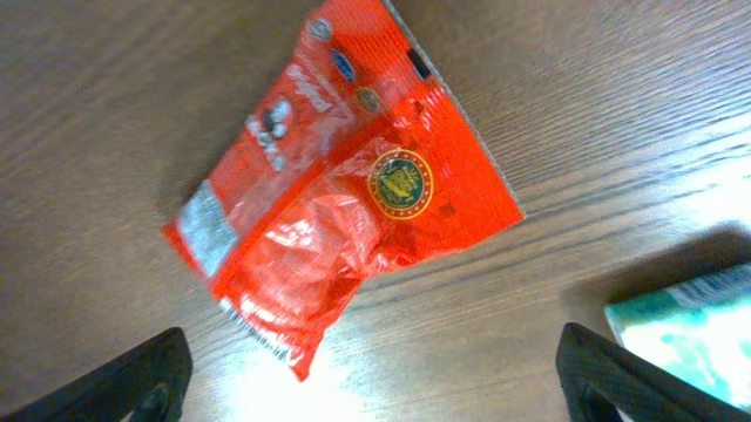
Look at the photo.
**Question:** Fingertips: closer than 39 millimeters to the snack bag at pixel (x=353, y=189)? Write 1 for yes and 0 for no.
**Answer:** 0

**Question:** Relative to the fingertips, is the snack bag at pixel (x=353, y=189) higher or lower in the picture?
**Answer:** higher

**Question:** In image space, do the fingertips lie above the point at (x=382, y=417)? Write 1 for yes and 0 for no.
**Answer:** 1

